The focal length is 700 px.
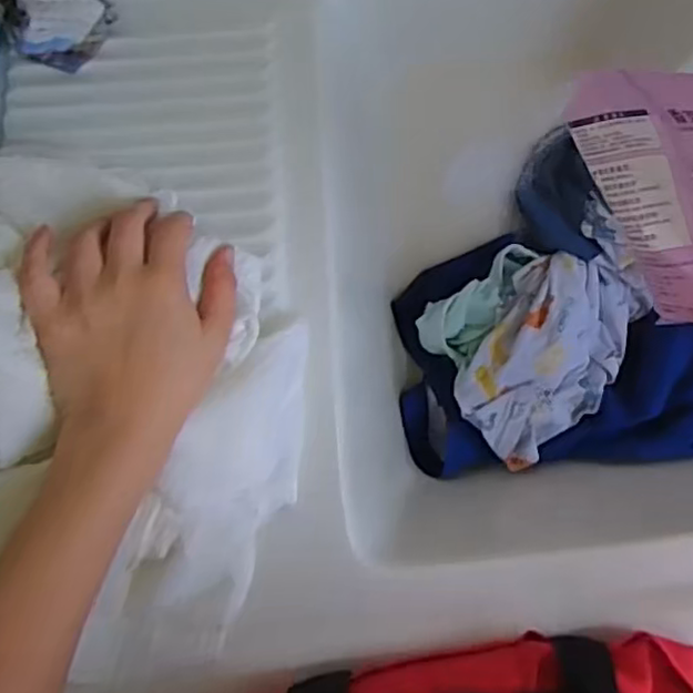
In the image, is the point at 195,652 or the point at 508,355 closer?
the point at 195,652

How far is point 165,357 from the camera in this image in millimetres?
402

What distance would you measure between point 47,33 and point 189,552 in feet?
1.091

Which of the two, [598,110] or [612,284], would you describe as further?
[612,284]

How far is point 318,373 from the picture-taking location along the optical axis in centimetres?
48.5

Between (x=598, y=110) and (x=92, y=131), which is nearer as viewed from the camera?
(x=598, y=110)

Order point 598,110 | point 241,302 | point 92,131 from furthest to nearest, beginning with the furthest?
1. point 92,131
2. point 241,302
3. point 598,110

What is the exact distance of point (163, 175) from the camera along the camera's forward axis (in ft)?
1.610

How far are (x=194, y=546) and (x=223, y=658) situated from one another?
0.284 feet

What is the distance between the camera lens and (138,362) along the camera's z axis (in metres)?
0.395

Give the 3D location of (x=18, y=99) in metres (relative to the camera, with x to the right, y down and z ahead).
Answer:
(-0.230, -0.182, 0.520)

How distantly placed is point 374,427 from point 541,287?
178mm

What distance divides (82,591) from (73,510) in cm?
3.5

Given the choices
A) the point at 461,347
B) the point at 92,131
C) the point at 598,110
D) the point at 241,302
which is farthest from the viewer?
the point at 461,347

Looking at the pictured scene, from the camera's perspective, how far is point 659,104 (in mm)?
345

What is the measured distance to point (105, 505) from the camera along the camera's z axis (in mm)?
388

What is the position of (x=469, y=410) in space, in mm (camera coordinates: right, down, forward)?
(102, 44, 575)

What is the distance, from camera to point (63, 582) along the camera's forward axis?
37.9 centimetres

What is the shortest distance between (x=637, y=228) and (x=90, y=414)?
31.4 cm

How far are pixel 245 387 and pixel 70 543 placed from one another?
109 mm

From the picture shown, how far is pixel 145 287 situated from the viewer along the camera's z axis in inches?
15.99

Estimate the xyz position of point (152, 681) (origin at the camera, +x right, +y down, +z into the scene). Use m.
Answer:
(-0.098, 0.173, 0.478)

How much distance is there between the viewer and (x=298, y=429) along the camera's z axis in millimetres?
478
